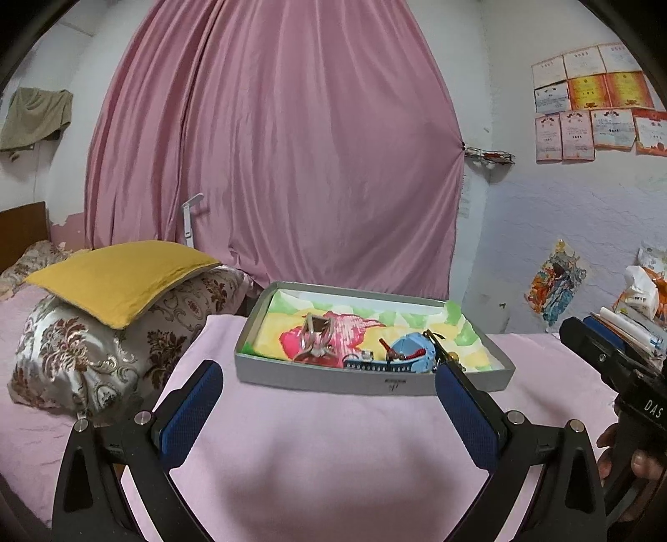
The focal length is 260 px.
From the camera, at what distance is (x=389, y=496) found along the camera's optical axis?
14.5 cm

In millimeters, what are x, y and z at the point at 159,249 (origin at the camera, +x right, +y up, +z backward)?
(-528, 127, -664)

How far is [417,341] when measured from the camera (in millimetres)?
303

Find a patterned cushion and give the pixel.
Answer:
[83, 350]

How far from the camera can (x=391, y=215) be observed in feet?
4.383

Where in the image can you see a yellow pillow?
[120, 278]

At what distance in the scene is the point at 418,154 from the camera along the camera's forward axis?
1.218 meters

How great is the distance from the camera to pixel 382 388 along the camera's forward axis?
0.831 ft

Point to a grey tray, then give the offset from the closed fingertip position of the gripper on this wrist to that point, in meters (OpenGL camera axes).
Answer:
(316, 381), offset (-0.013, -0.057, -0.117)

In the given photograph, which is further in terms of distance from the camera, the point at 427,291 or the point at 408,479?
the point at 427,291

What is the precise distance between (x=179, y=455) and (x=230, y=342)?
0.881ft

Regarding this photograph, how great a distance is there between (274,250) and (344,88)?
1.001 m

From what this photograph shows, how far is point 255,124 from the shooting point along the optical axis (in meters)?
1.123

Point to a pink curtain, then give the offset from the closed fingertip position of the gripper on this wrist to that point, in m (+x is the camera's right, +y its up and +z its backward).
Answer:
[270,166], offset (-0.312, 0.692, -1.099)

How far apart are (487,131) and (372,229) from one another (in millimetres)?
1084

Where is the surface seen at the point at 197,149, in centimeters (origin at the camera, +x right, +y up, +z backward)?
(-75.1, 80.4, -116.1)

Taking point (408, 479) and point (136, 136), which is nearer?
point (408, 479)

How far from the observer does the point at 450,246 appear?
4.681 feet

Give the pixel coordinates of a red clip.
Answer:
(396,354)

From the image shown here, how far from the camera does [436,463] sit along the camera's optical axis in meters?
0.175

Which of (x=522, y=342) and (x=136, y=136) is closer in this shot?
(x=522, y=342)

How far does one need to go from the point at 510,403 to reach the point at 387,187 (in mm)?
1243
